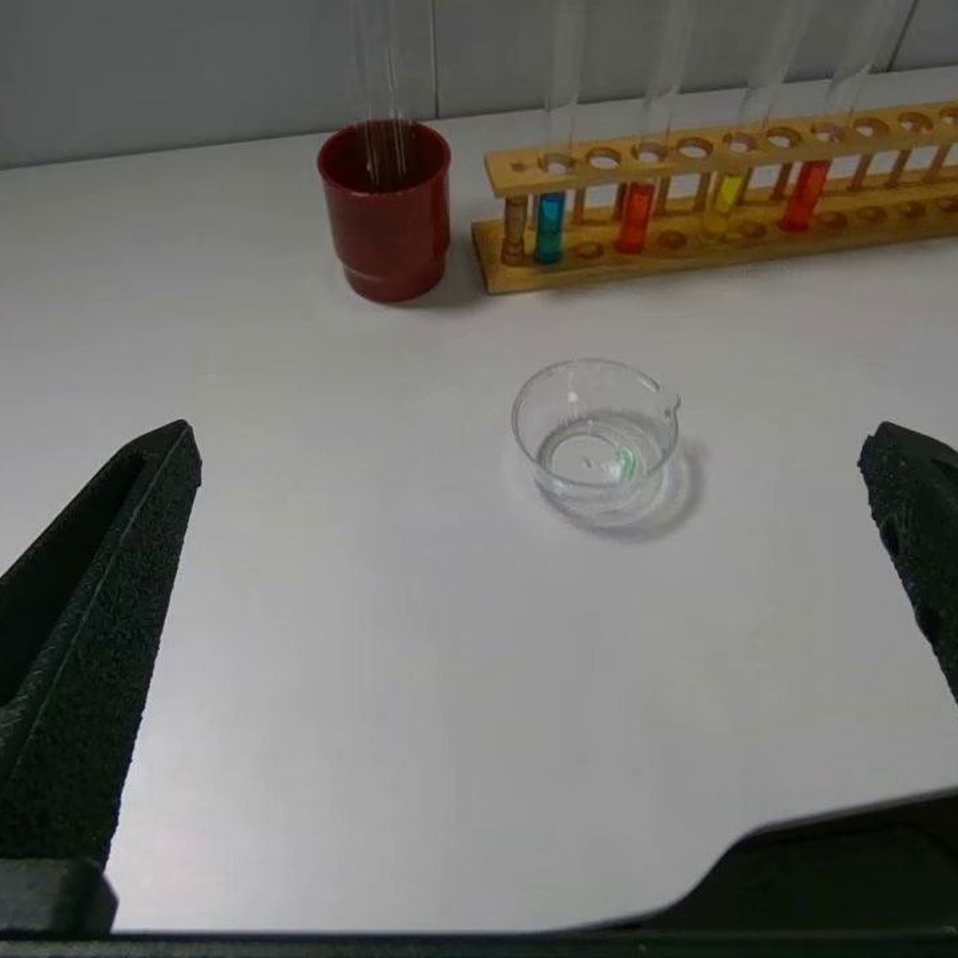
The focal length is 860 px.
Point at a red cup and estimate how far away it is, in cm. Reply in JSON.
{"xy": [386, 155], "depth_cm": 54.9}
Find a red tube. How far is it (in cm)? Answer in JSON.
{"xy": [812, 177], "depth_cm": 54.4}
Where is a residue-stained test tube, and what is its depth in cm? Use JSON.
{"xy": [635, 190], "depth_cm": 53.2}
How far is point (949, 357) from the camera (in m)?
0.521
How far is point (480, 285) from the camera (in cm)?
56.9
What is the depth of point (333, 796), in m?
0.378
